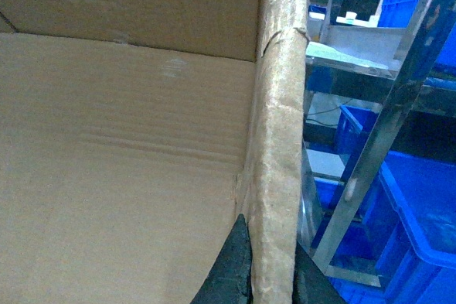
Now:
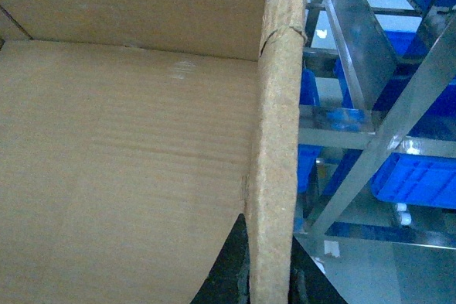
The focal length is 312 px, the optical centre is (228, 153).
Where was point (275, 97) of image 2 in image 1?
moved
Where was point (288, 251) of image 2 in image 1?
on the gripper
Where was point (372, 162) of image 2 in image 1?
hidden
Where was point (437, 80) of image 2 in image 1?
[332, 227]
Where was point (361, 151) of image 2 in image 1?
hidden
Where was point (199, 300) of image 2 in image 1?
on the gripper
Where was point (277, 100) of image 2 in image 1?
moved
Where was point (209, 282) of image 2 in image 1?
on the gripper
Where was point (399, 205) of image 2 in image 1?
out of view
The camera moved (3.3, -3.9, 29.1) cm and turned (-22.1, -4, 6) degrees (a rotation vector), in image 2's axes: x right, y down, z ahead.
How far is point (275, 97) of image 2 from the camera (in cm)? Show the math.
Same point in image 1: it moved, so can't triangulate
Depth ≈ 7.8 cm
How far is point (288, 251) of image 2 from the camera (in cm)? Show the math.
Same point in image 1: it moves with the camera, so can't triangulate
Depth ≈ 7.2 cm
